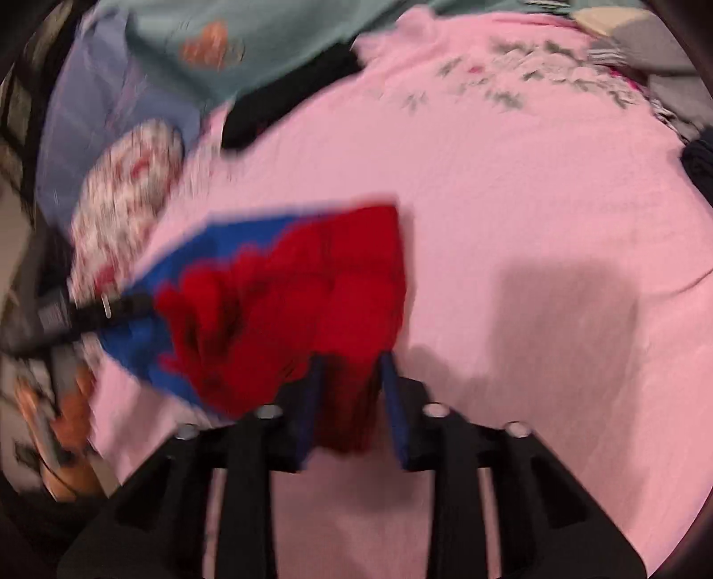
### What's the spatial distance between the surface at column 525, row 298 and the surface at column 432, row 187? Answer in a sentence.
The surface at column 525, row 298 and the surface at column 432, row 187 sit about 10.9 cm from each other.

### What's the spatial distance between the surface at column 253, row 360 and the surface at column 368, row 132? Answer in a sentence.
The surface at column 253, row 360 and the surface at column 368, row 132 sit about 24.8 cm from each other.

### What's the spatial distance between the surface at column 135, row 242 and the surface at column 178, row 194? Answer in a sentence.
The surface at column 135, row 242 and the surface at column 178, row 194 sit about 14.2 cm from each other.

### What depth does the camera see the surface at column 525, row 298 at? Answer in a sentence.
The surface at column 525, row 298 has a depth from the camera of 12.6 cm.

